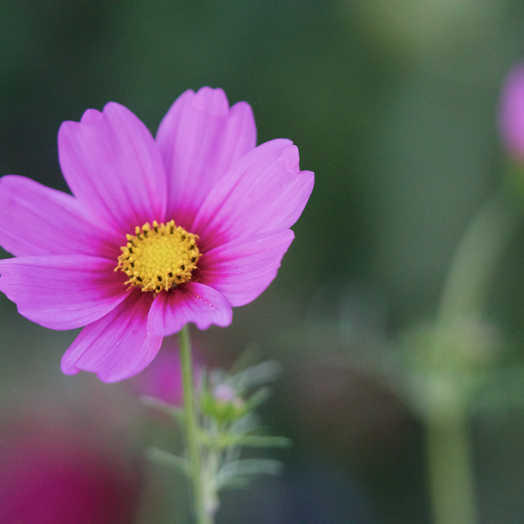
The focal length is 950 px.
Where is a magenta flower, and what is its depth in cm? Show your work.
Location: (147, 228)
Endpoints: (10, 299), (296, 148)
Span in pixels = sqrt((296 - 10)^2 + (299 - 148)^2) = 323 px
Physical span ≈ 6.2 cm
Depth = focal length * physical span / span in pixels = 950 * 6.2 / 323 = 18.2 cm
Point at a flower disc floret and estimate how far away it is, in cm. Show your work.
Location: (158, 256)
Endpoints: (114, 269), (197, 246)
Span in pixels = sqrt((197 - 114)^2 + (269 - 246)^2) = 86 px
Physical span ≈ 1.7 cm
Depth = focal length * physical span / span in pixels = 950 * 1.7 / 86 = 18.8 cm
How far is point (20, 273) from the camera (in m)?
0.171
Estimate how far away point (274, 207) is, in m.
0.173
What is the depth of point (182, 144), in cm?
18.5
